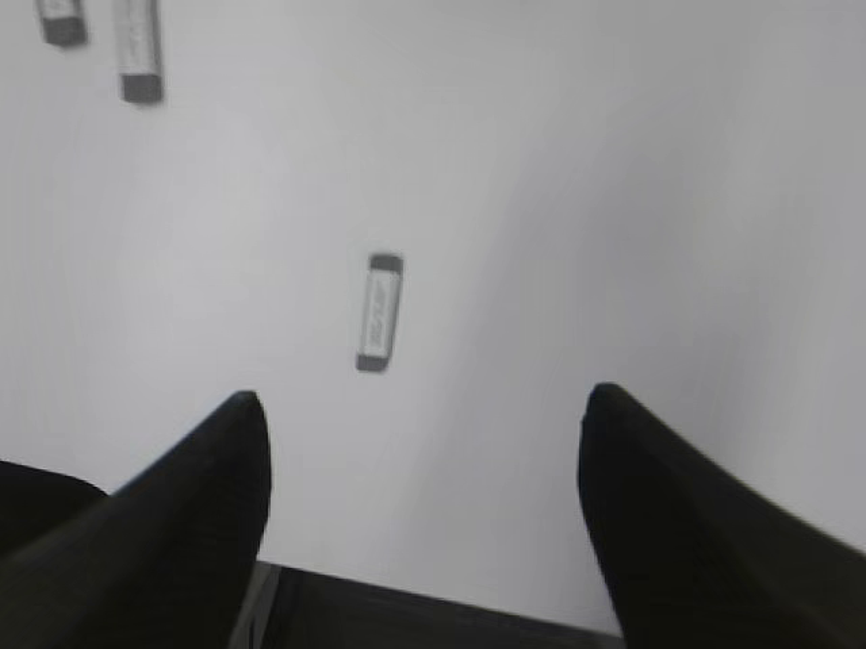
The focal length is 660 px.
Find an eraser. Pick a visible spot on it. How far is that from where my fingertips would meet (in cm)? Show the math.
Where the fingertips would meet: at (429, 439), depth ~ 12.1 cm
Eraser: at (386, 267), depth ~ 33.3 cm
Ahead = object depth - fingertip depth = 33.3 - 12.1 = 21.2 cm
Right of the fingertips ~ -2.4 cm
Down from the fingertips ~ -4.2 cm
Total distance = sqrt(ahead**2 + right**2 + down**2) = sqrt(21.2**2 + (-2.4)**2 + (-4.2)**2) = 21.7 cm
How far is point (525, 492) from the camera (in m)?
0.36
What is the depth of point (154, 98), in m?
0.32
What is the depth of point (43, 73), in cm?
31.8
